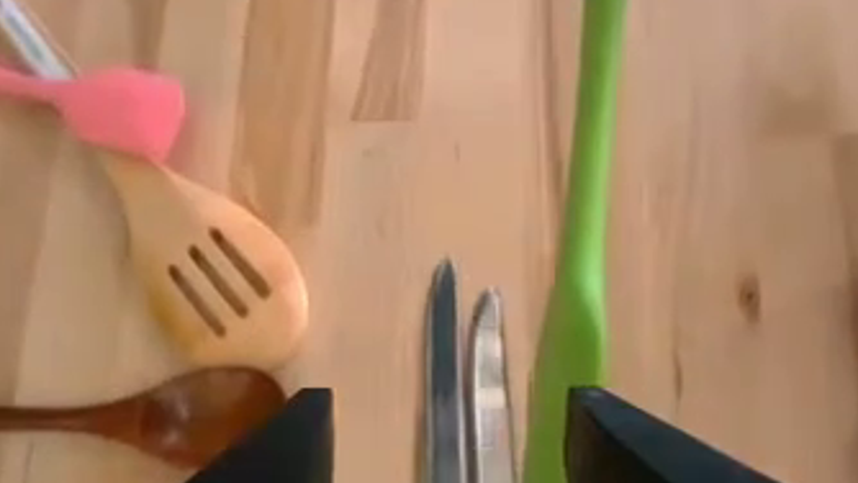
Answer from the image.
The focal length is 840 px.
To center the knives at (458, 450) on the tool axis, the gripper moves 0.02 metres right and 0.11 metres down.
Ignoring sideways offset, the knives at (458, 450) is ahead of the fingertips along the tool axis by 0.18 metres.
